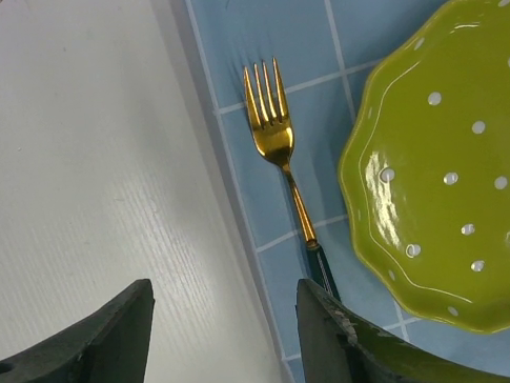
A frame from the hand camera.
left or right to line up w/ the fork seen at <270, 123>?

right

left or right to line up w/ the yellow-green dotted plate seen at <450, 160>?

right

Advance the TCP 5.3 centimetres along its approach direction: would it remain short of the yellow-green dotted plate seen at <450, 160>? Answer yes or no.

yes

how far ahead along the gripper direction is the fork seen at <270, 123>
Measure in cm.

11.8

